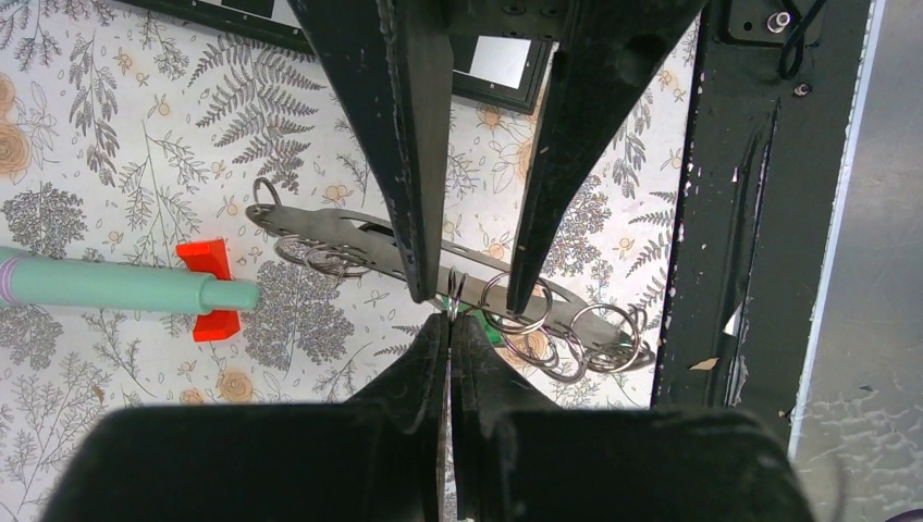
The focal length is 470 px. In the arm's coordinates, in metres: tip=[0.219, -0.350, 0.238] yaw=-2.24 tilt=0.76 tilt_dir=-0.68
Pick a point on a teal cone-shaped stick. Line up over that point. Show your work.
Teal cone-shaped stick: pixel (109, 285)
Where the gripper would land: (456, 258)
Gap right in the image ~ -0.252 m
Gap up in the image ~ -0.017 m
Image right, in the arm's axes = (cos(yaw), sin(yaw)) = (cos(-2.24), sin(-2.24)) = (-0.620, -0.784)
Image up, in the arm's axes = (-sin(yaw), cos(yaw)) = (0.784, -0.620)
Move = gap right * image right + gap up * image up = -0.252 * (-0.620, -0.784) + (-0.017) * (0.784, -0.620) = (0.143, 0.208) m
New position = tip + move = (0.219, -0.350) + (0.143, 0.208) = (0.362, -0.142) m
Distance to move = sqrt(0.143**2 + 0.208**2) = 0.252 m
Lined up already (within 0.02 m)? 0.252 >= 0.02, so no
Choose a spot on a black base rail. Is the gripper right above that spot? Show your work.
Black base rail: pixel (740, 218)
Where the gripper would land: (456, 258)
Gap right in the image ~ 0.227 m
Gap up in the image ~ 0.034 m
Image right, in the arm's axes = (cos(yaw), sin(yaw)) = (cos(-2.24), sin(-2.24)) = (-0.620, -0.784)
Image up, in the arm's axes = (-sin(yaw), cos(yaw)) = (0.784, -0.620)
Move = gap right * image right + gap up * image up = 0.227 * (-0.620, -0.784) + 0.034 * (0.784, -0.620) = (-0.114, -0.199) m
New position = tip + move = (0.219, -0.350) + (-0.114, -0.199) = (0.105, -0.549) m
Distance to move = sqrt((-0.114)**2 + (-0.199)**2) = 0.229 m
Lined up (within 0.02 m)? 0.229 >= 0.02, so no
